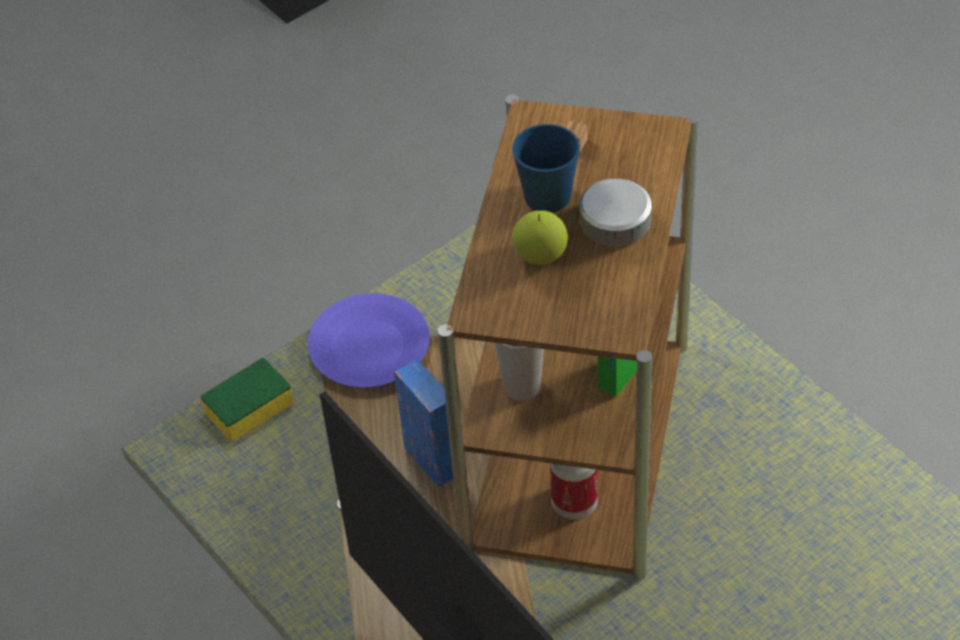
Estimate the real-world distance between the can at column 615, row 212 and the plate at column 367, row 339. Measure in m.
approximately 0.64 metres
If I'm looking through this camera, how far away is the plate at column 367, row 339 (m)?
approximately 2.76 metres
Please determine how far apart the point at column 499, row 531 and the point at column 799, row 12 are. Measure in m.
approximately 1.99 metres
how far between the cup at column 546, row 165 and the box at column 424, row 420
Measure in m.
approximately 0.40 metres
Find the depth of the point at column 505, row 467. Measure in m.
approximately 2.59 metres
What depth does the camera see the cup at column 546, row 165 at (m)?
approximately 2.30 metres
